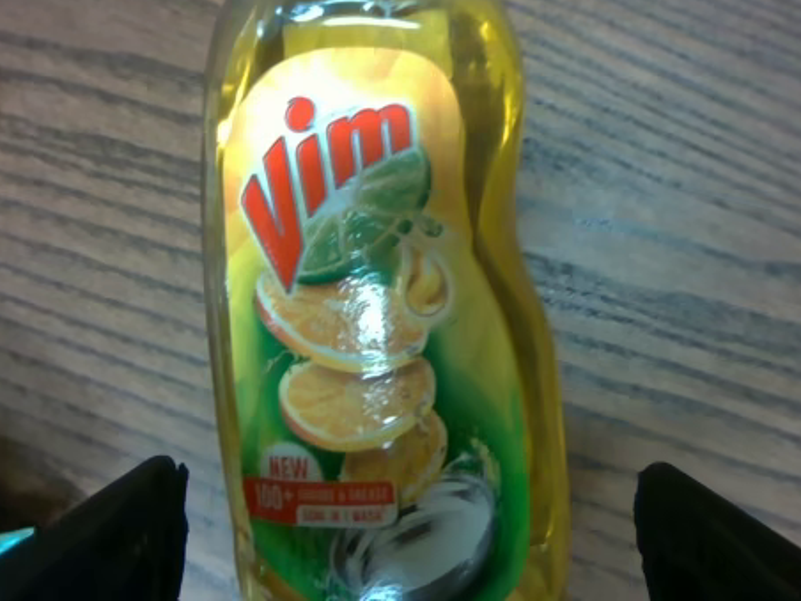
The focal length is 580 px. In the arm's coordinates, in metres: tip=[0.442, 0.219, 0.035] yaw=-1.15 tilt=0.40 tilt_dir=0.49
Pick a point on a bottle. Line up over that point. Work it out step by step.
Bottle: pixel (385, 362)
Spot straight below the gripper: (424, 490)
Error right in the image ≈ -0.006 m
Error up in the image ≈ 0.023 m
Image right, in the arm's axes = (cos(yaw), sin(yaw)) = (cos(-1.15), sin(-1.15)) = (0.408, -0.913)
Image up, in the arm's axes = (-sin(yaw), cos(yaw)) = (0.913, 0.408)
Move = error right * image right + error up * image up = -0.006 * (0.408, -0.913) + 0.023 * (0.913, 0.408) = (0.019, 0.015) m
Target = tip + move = (0.442, 0.219) + (0.019, 0.015) = (0.461, 0.234) m
Length of the move = sqrt(0.019^2 + 0.015^2) = 0.024 m
Lined up before the move (within 0.02 m)? 0.024 >= 0.02, so no
